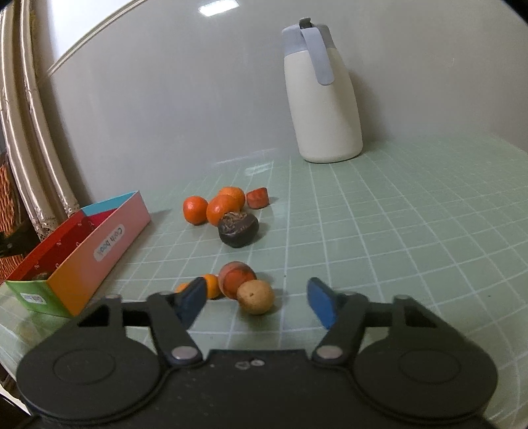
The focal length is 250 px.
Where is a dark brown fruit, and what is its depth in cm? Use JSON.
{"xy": [237, 228], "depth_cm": 25.3}
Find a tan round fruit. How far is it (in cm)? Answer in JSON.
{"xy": [255, 295], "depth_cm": 16.2}
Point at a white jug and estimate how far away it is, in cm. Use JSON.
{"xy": [321, 97], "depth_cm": 36.0}
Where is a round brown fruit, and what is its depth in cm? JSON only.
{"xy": [235, 273], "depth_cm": 18.1}
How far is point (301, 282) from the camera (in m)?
0.192
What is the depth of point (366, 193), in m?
0.296
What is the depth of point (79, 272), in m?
0.225
